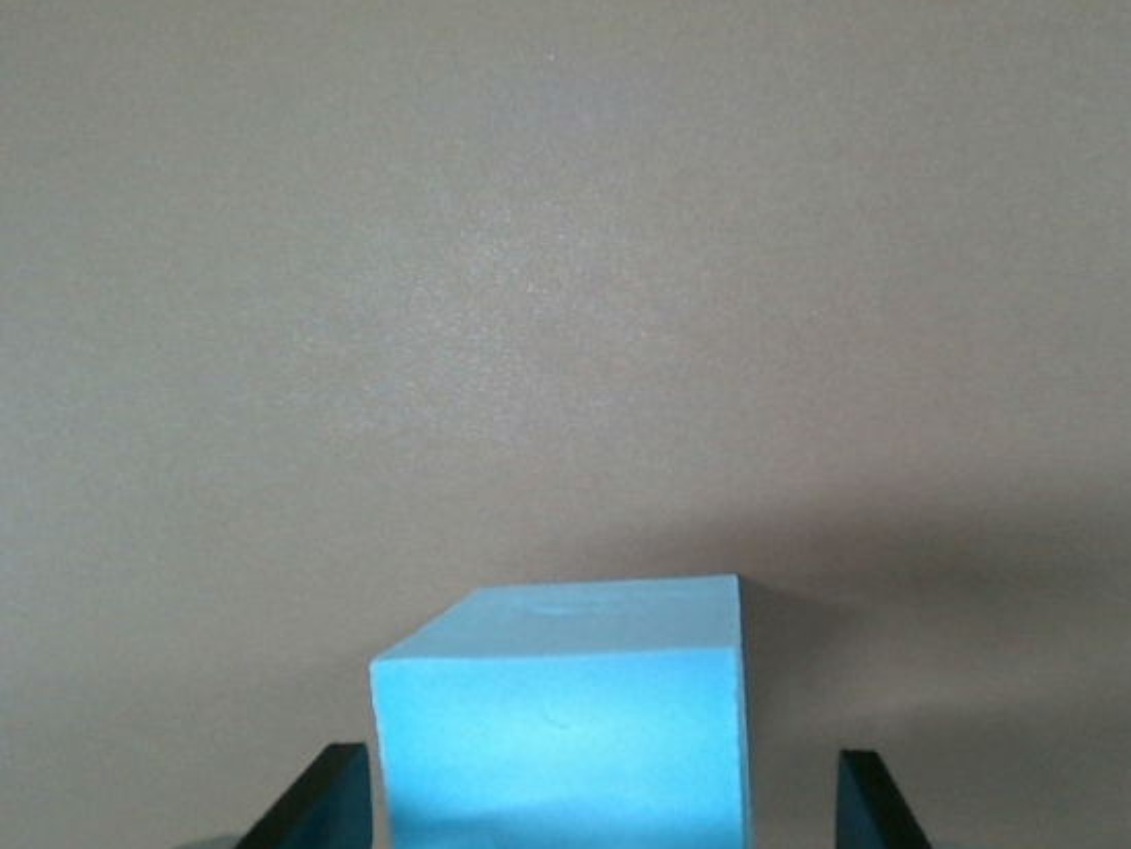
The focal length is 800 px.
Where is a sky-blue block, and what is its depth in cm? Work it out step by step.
Position in the image: (560, 720)
Opposite edges: (384, 787), (746, 770)
Apparent size = sqrt((746 - 384)^2 + (787 - 770)^2) = 362 px
True size ≈ 5.7 cm
Distance from the camera = focal length * true size / apparent size = 800 * 5.7 / 362 = 12.6 cm
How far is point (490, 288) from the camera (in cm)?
18.6
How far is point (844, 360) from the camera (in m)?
0.180
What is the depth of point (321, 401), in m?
0.191
